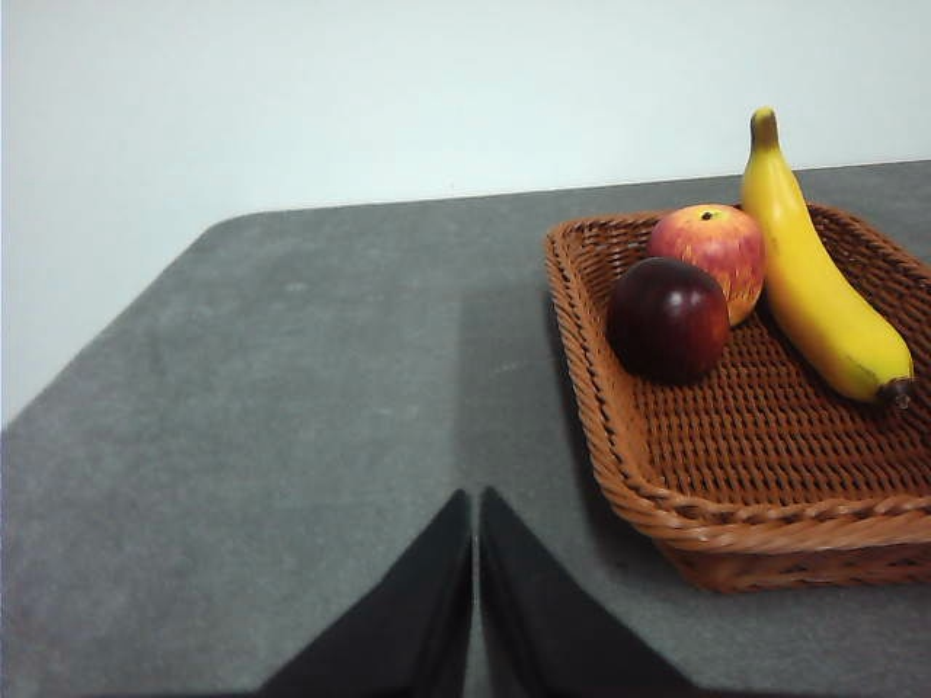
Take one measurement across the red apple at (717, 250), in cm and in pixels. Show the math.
Actual span ≈ 6.8 cm
Edges: (672, 212), (762, 288)
Span in pixels = sqrt((762 - 672)^2 + (288 - 212)^2) = 118 px
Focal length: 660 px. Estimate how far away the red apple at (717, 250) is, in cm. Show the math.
Distance = focal length * actual span / span in pixels = 660 * 6.8 / 118 = 38.0 cm
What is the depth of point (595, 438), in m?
0.245
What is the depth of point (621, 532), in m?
0.283
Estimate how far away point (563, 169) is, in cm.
69.7
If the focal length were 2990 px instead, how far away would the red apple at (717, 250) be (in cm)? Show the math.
Distance = focal length * actual span / span in pixels = 2990 * 6.8 / 118 = 172.3 cm
